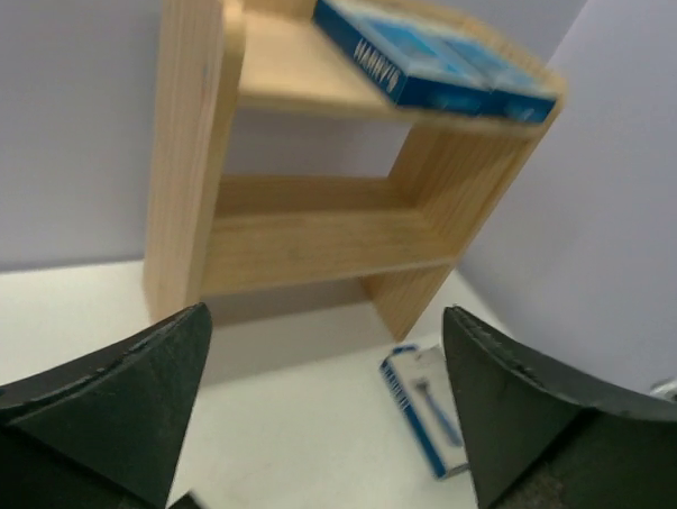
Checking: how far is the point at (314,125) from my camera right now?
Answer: 683 mm.
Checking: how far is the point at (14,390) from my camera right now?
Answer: 76 mm.
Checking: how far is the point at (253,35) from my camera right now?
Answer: 403 mm.
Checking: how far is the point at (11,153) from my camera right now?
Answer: 526 mm.
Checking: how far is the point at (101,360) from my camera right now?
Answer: 94 mm.
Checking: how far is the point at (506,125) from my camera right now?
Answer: 484 mm.
